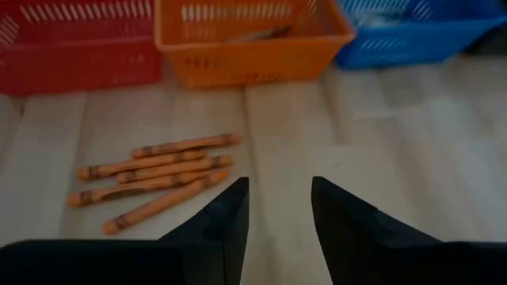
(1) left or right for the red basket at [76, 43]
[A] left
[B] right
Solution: [A] left
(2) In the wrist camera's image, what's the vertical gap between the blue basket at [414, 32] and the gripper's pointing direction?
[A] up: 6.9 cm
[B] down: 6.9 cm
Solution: [A] up: 6.9 cm
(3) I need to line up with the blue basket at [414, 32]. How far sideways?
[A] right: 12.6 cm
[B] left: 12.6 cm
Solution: [A] right: 12.6 cm
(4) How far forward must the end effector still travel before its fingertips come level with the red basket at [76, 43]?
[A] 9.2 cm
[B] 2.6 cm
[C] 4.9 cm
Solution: [A] 9.2 cm
